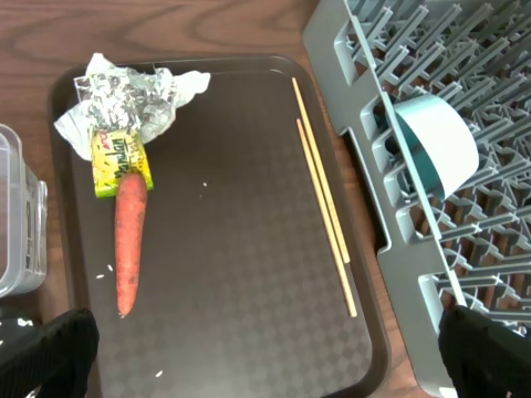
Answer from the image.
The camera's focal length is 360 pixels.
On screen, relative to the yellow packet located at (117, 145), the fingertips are lower.
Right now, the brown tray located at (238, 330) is 28.6 cm from the gripper tips.
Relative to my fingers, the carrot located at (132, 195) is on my left.
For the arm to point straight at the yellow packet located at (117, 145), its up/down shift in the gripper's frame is 4.0 cm down.
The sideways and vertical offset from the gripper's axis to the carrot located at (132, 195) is 13.3 cm left and 7.7 cm down.
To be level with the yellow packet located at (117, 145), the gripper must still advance 28.2 cm.
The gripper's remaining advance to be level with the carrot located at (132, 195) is 24.2 cm.
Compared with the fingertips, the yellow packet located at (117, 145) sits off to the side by 15.5 cm left.
